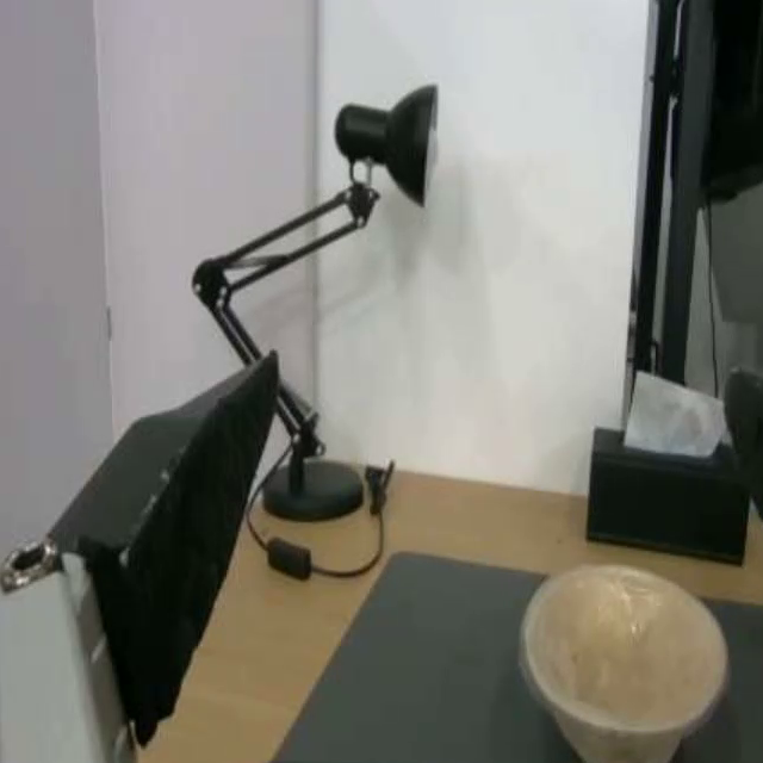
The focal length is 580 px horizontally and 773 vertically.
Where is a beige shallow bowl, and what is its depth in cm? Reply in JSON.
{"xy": [624, 656], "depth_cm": 50.4}
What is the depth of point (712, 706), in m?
0.380
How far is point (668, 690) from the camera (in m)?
0.460
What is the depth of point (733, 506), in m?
0.732
